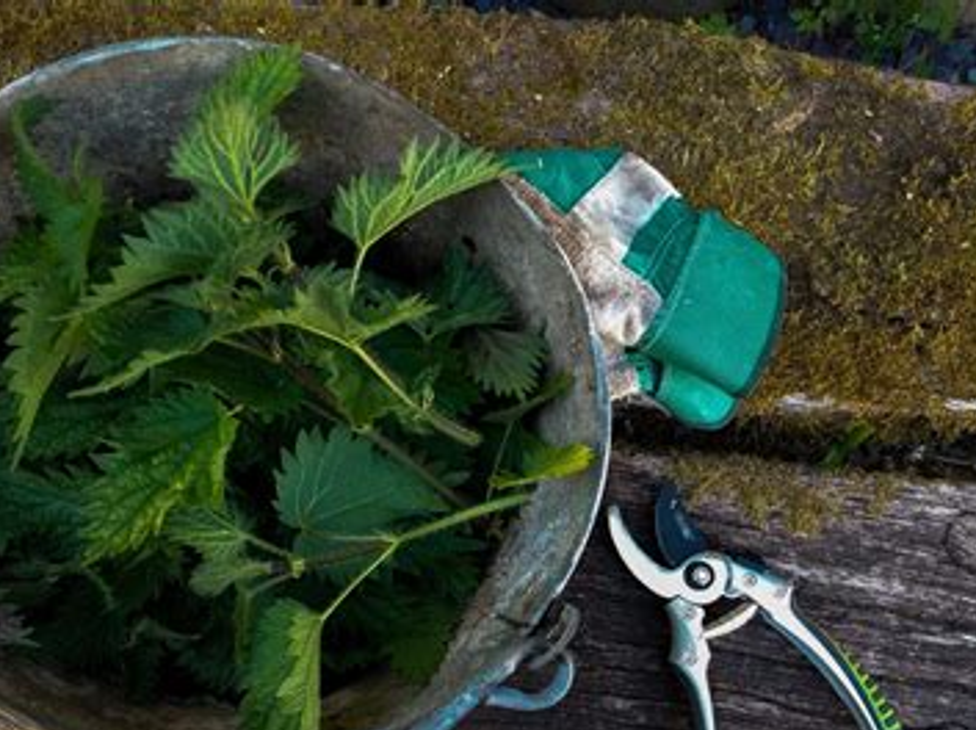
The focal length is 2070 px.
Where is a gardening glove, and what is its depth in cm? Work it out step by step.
Position in the image: (659, 280)
Edges: (554, 150), (747, 394)
Apparent size = √((747 − 554)² + (394 − 150)²) = 311 px
Real size ≈ 15.6 cm
Depth = focal length × real size ÷ apparent size = 2070 × 15.6 ÷ 311 = 103.8 cm
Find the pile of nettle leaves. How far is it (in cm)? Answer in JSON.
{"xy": [225, 427], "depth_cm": 82.4}
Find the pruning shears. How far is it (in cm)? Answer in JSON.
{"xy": [758, 595], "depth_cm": 105.9}
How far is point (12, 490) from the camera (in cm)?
89.9
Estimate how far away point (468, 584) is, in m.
0.934
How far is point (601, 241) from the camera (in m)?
1.040
